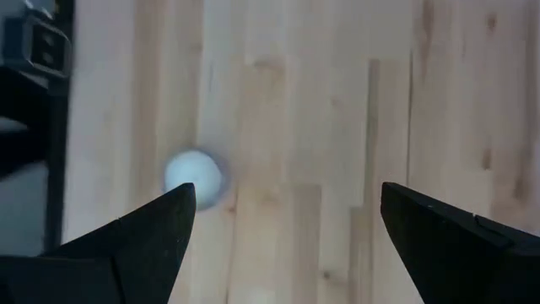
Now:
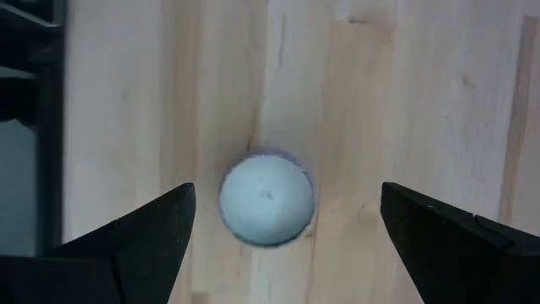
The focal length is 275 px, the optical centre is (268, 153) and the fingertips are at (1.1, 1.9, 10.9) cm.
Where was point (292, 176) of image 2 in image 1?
[209, 166]
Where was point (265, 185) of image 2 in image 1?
[192, 172]
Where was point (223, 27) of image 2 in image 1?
[171, 69]
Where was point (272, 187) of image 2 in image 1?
[196, 174]
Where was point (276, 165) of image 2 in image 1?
[198, 159]
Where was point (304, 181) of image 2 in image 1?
[215, 169]
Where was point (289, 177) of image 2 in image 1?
[207, 167]
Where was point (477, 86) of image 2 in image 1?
[342, 105]
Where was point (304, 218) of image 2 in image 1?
[217, 193]
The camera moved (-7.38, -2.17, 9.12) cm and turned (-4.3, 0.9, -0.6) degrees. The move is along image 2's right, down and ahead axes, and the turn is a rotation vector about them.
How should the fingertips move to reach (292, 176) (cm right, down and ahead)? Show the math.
Same point in image 1: (209, 166)
Lens distortion: small
Without the rotation = (209, 166) rotated by (4.3, -0.9, 0.6) degrees = (204, 145)
Parallax in x = 204 - 292 = -88 px
Pixels from centre = 204 - 268 = -64 px
Depth = (focal length * move right - pixels from centre * move ahead) / parallax = (275 * (-7.38) - (-64) * 9.12) / (-88) = (-2029.5 - (-583.68)) / (-88) = -1445.82 / (-88) = 16.4 cm
Right of the camera = (x - centre x) * depth / focal length = (292 - 268) * 16.4 / 275 = 1.4 cm
Down from the camera = (y - centre y) * depth / focal length = (176 - 153) * 16.4 / 275 = 1.4 cm
Offset = (right, down, depth) - fingertips = (1.4, 1.4, 16.4) - (1.1, 1.9, 10.9) = (0.3, -0.5, 5.5) cm
Would closing now pinch that exact spot? no
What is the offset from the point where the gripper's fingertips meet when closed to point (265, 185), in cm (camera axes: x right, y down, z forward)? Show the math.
Same point in image 1: (192, 172)
Lens distortion: small
Without the rotation = (192, 172) rotated by (4.3, -0.9, 0.6) degrees = (187, 151)
Parallax in x = 187 - 265 = -78 px
Pixels from centre = 187 - 268 = -81 px
Depth = (focal length * move right - pixels from centre * move ahead) / parallax = (275 * (-7.38) - (-81) * 9.12) / (-78) = (-2029.5 - (-738.72)) / (-78) = -1290.78 / (-78) = 16.5 cm
Right of the camera = (x - centre x) * depth / focal length = (265 - 268) * 16.5 / 275 = -0.2 cm
Down from the camera = (y - centre y) * depth / focal length = (185 - 153) * 16.5 / 275 = 1.9 cm
Offset = (right, down, depth) - fingertips = (-0.2, 1.9, 16.5) - (1.1, 1.9, 10.9) = (-1.3, 0.0, 5.6) cm
Would closing now pinch that exact spot? no
